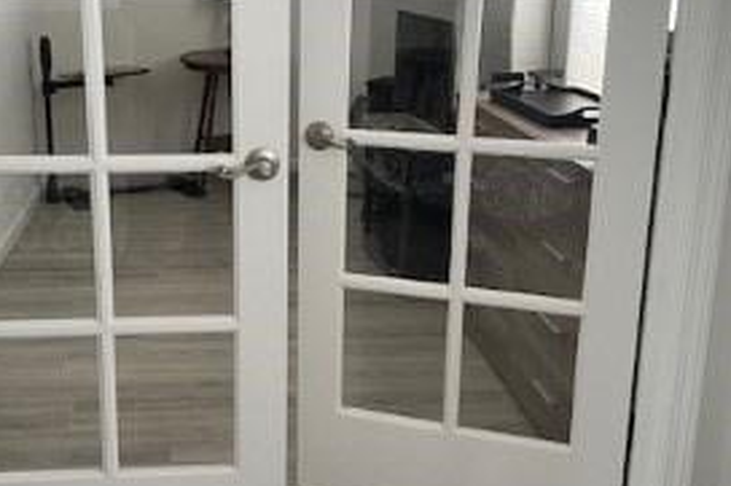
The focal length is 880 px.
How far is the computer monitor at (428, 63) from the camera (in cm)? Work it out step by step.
Edges: (424, 13), (424, 120)
Real span ≈ 24.3 cm
Apparent span = 120 - 13 = 107 px
Distance = focal length × real span / apparent span = 880 × 24.3 / 107 = 199.9 cm
